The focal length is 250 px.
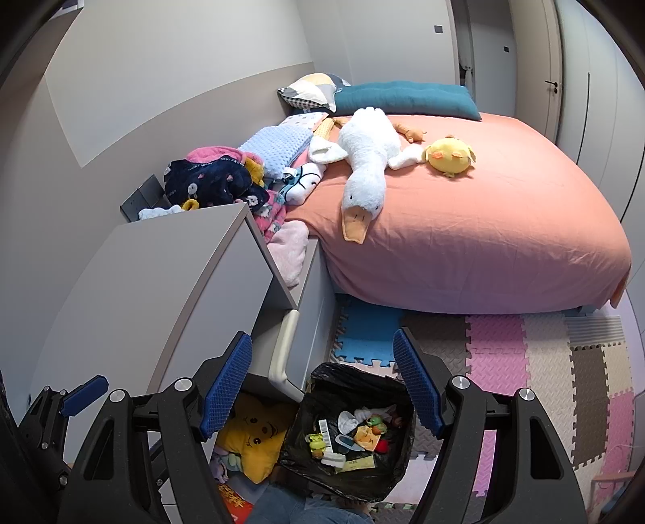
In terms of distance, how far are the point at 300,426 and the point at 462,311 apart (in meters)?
0.747

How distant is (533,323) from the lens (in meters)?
0.796

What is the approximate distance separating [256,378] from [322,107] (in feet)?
5.568

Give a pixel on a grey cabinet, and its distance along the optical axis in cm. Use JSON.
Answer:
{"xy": [173, 274], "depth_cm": 31.3}

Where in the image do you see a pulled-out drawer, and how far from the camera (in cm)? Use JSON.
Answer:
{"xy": [286, 343], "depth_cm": 56.3}

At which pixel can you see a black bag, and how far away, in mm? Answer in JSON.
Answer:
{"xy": [322, 382], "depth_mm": 713}

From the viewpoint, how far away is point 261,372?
1.732 ft

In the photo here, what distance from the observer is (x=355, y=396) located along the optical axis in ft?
2.463

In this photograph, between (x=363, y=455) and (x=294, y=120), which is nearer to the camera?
(x=363, y=455)

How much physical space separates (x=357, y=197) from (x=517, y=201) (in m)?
0.613

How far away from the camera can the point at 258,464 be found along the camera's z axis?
0.619m

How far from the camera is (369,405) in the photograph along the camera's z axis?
750mm

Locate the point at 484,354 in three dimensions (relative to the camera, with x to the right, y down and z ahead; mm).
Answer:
(642, 332, 792)

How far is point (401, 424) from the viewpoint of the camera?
681mm

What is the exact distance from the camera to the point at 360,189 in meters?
0.701

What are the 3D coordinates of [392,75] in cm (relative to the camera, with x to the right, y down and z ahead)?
(73.1, -207.6, 193.6)

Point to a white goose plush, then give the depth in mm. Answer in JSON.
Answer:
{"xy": [363, 169], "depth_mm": 767}

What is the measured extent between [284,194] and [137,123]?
588mm

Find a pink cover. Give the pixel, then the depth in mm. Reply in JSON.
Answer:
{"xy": [464, 225], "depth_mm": 673}

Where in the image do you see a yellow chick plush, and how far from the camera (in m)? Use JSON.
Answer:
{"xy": [449, 155], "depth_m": 0.787}

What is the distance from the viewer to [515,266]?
0.659m

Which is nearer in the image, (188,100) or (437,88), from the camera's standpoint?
(188,100)

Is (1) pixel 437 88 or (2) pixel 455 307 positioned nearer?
(2) pixel 455 307
